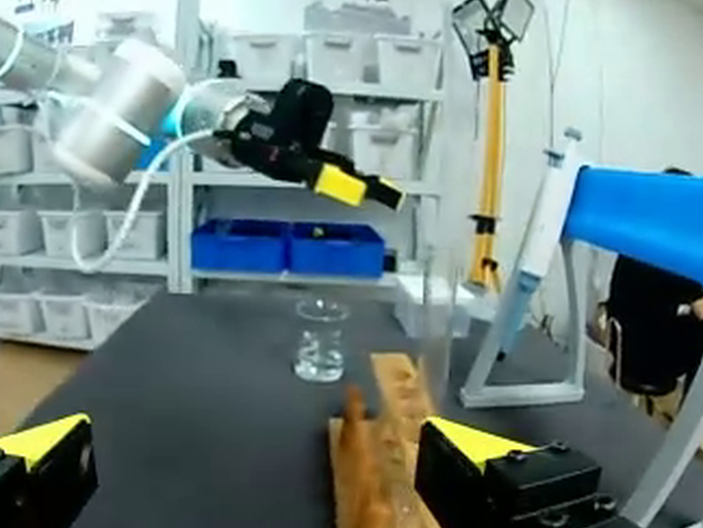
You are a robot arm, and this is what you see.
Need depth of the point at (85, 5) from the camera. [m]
I'd estimate 2.082 metres.
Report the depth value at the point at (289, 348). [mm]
Maybe 626 millimetres.
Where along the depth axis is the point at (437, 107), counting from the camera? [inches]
Roughly 86.7 inches from the viewpoint.
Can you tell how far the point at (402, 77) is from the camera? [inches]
Estimated at 75.4 inches.
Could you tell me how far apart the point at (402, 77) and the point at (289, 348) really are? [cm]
approx 162.9 centimetres
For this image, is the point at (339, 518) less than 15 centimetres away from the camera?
nope
